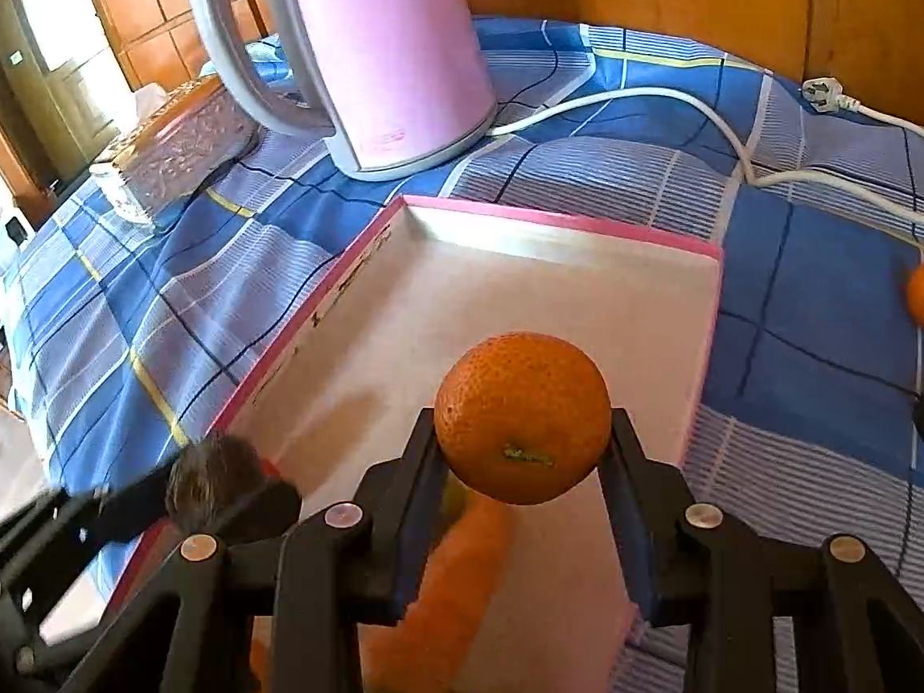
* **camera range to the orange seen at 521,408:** 9.3 cm
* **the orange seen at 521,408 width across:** 3.6 cm
